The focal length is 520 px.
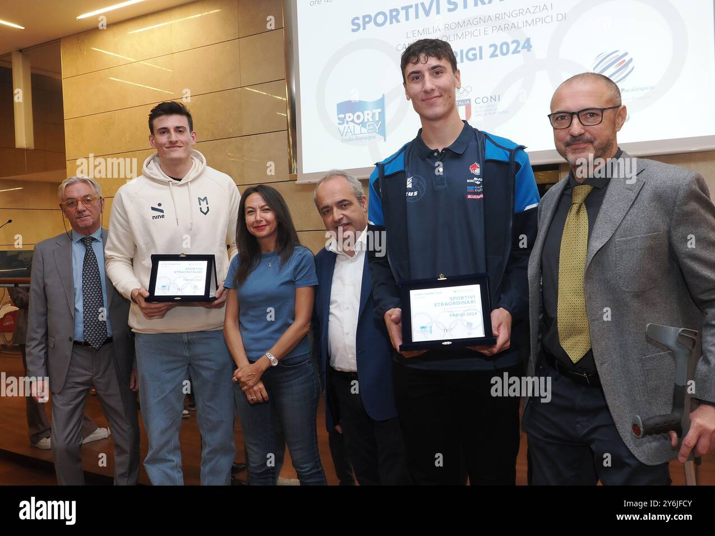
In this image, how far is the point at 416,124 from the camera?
430cm

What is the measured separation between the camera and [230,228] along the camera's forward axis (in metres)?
2.58

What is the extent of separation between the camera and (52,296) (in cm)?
268

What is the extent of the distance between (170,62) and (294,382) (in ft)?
16.0

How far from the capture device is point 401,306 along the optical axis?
1.66 meters

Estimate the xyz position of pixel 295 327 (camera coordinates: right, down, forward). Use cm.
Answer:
(-26, 25, 219)

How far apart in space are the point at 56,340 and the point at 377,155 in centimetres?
279

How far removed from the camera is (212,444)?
7.94ft

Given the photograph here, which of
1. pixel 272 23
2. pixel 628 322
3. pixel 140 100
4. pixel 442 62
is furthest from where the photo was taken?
pixel 140 100

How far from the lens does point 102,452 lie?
332cm

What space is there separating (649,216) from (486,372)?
0.64 metres

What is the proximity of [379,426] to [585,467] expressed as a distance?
29.7 inches

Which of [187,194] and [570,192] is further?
[187,194]

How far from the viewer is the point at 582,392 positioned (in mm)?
1516

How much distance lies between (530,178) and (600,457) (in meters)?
0.87

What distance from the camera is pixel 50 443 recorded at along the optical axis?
345 cm

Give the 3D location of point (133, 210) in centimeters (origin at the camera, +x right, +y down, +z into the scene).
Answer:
(-104, -27, 243)

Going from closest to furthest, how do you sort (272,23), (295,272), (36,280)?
(295,272), (36,280), (272,23)

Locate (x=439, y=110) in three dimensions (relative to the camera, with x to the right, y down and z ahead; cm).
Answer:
(27, -51, 171)

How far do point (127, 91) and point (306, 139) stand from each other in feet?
8.98

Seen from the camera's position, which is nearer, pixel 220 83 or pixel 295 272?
pixel 295 272

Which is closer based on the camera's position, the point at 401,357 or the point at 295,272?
the point at 401,357

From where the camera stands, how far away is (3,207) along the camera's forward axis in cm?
846
